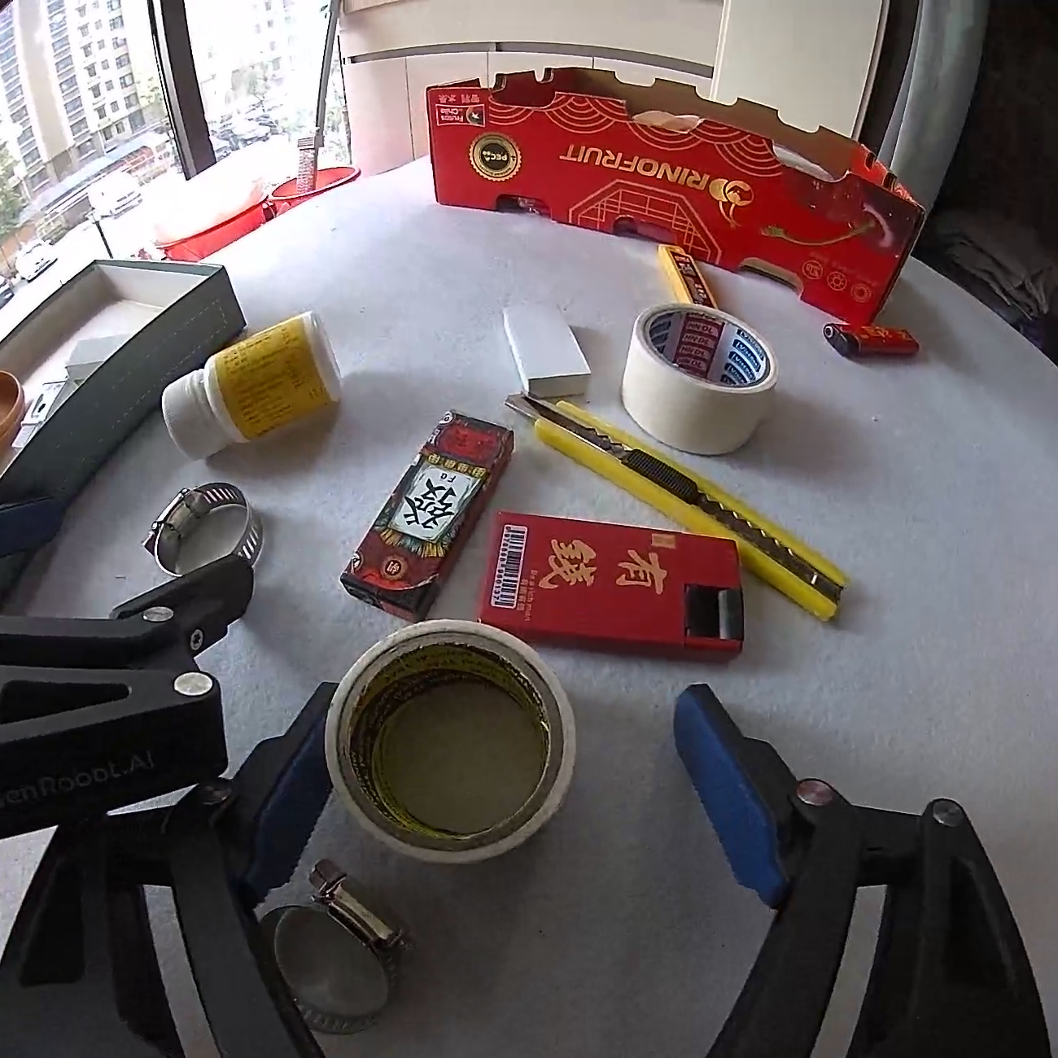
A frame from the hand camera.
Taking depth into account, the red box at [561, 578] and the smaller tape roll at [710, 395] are 2.9 in apart.
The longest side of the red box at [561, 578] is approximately 2.6 in.
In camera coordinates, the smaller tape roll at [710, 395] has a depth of 5.5 in.
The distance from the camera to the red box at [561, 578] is 4.9 in.
